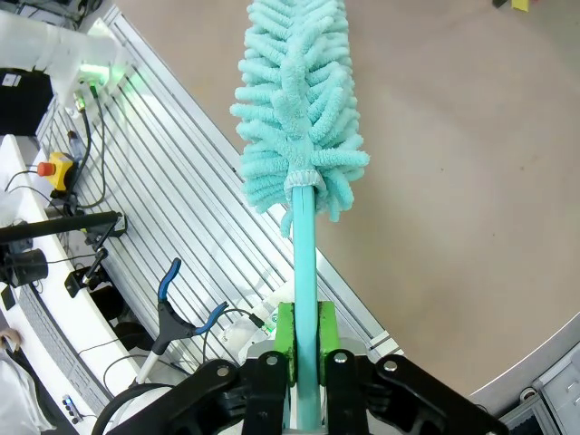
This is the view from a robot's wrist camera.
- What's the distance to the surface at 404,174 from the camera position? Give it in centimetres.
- 36.6 cm.
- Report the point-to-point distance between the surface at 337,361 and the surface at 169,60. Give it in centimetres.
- 49.4 cm.
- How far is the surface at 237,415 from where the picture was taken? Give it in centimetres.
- 9.8 cm.
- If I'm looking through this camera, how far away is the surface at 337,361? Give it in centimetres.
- 10.0 cm.
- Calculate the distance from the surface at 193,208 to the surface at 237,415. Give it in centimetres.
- 55.7 cm.
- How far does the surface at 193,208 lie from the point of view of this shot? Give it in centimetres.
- 62.1 cm.
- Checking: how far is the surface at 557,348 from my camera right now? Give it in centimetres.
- 103.3 cm.
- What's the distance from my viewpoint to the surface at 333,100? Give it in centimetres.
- 13.2 cm.
